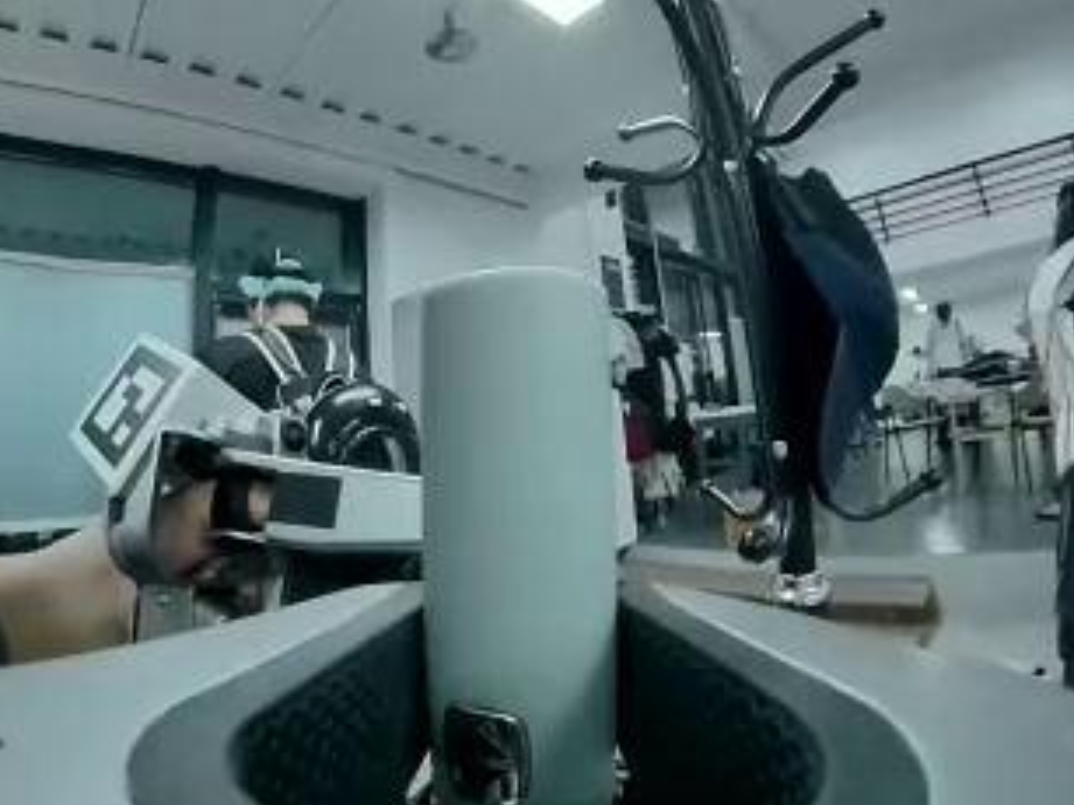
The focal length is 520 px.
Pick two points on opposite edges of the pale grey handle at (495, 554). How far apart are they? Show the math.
True span ≈ 3.4 cm
Endpoints: (421, 554), (617, 554)
Span in the image = 617 − 421 = 196 px
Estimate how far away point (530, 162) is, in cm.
361.9
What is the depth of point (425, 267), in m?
3.111
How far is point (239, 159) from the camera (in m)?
2.567
